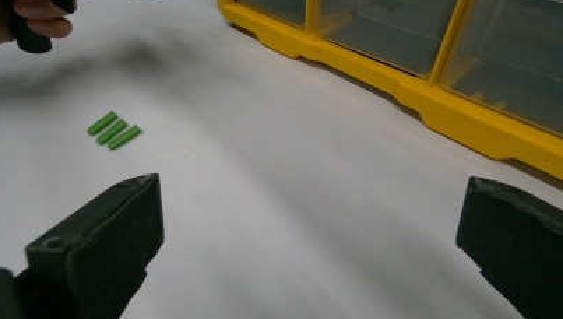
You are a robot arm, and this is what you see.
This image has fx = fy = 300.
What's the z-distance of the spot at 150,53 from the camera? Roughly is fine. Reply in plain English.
The depth of the spot at 150,53 is 13 inches.

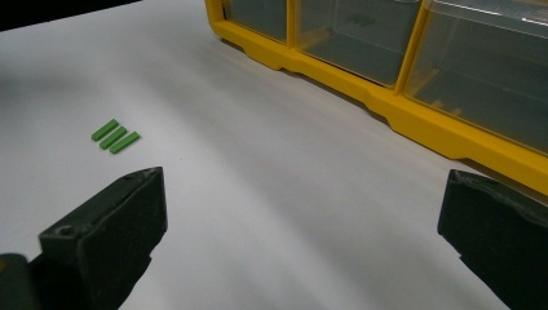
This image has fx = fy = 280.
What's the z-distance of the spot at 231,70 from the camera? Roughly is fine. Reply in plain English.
The depth of the spot at 231,70 is 12 inches.

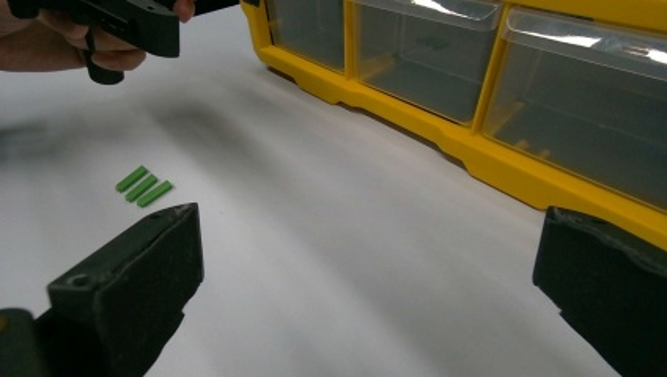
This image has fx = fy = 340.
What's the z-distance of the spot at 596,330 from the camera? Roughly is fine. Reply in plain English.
The depth of the spot at 596,330 is 3 inches.

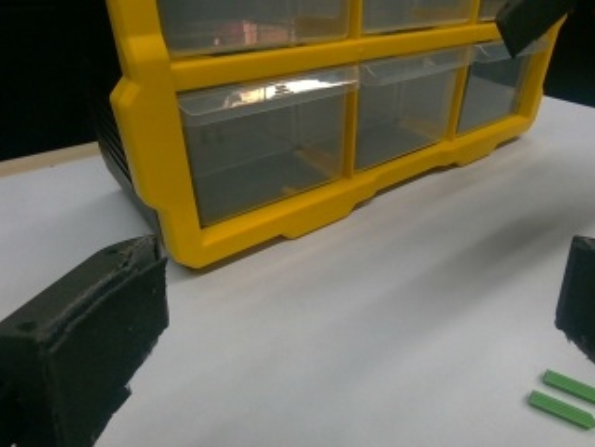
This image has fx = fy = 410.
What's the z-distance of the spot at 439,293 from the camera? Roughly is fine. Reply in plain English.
The depth of the spot at 439,293 is 9 inches.

